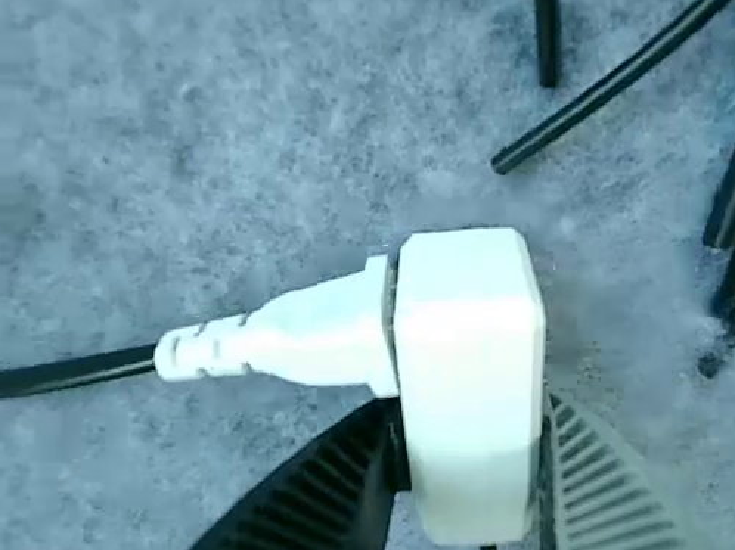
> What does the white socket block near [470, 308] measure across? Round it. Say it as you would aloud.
Two centimetres
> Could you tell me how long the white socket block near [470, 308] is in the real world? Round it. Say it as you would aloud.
Six centimetres
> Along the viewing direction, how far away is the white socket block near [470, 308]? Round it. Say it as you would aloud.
Ten centimetres
